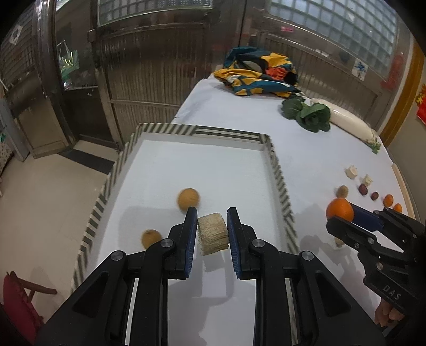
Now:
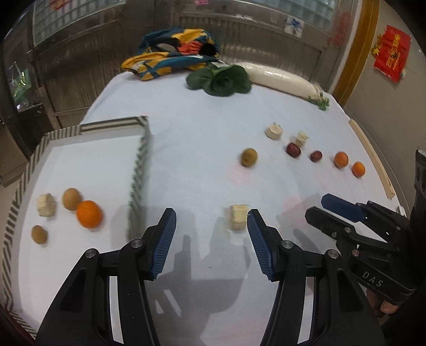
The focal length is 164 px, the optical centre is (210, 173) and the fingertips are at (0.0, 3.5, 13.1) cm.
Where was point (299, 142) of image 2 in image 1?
[366, 184]
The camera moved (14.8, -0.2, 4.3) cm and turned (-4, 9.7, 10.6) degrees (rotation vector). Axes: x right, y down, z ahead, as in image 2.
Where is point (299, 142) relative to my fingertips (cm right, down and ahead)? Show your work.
Same point in image 1: (366, 184)
Lens distortion: too large to triangulate
Depth ≈ 26.5 cm
Right of the camera ≈ 16.2 cm
Down from the camera ≈ -5.7 cm
From the fingertips = (right, down, depth) - fingertips = (16.2, -5.7, 26.5) - (0.0, 3.5, 13.1) = (16.2, -9.2, 13.4) cm
Would closing now pinch that exact spot? no
